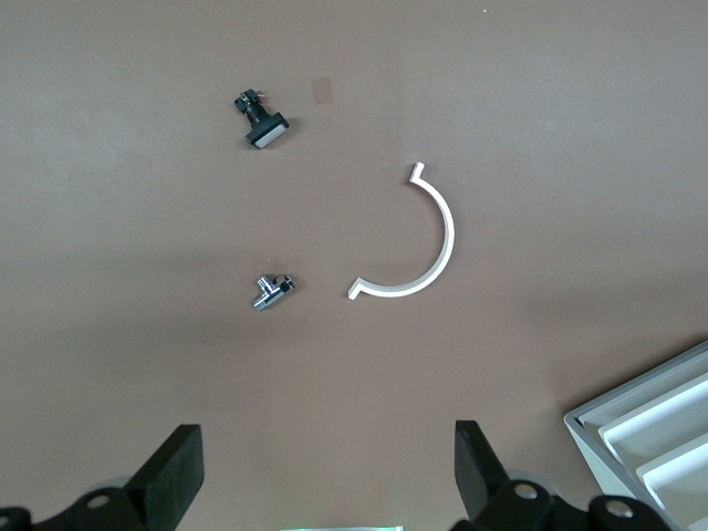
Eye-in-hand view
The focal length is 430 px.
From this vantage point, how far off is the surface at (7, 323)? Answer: It's about 59 centimeters away.
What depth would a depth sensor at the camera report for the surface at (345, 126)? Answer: It's 54 centimeters away.
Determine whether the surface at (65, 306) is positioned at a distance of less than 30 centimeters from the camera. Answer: no
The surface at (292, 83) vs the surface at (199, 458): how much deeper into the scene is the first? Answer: Around 37 centimeters, I think.
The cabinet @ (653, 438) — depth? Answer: The cabinet @ (653, 438) sits about 53 centimeters away.
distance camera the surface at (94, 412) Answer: The surface at (94, 412) sits about 62 centimeters away.
